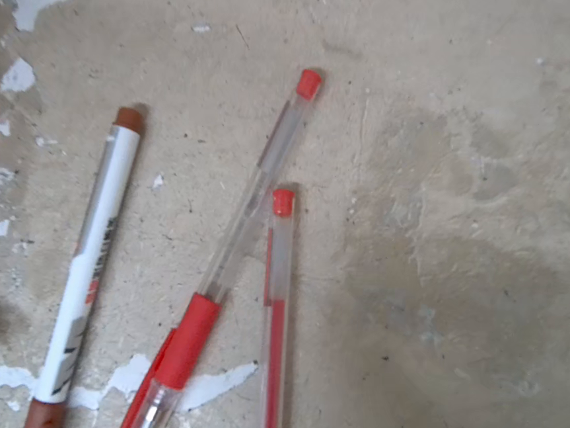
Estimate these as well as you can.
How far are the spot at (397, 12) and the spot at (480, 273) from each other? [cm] 9.4 cm
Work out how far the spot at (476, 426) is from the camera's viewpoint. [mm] 143 mm
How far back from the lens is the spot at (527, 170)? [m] 0.156 m
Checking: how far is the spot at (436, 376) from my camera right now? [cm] 14.7 cm
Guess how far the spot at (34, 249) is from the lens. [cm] 16.7 cm
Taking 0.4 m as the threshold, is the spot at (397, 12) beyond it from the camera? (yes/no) No
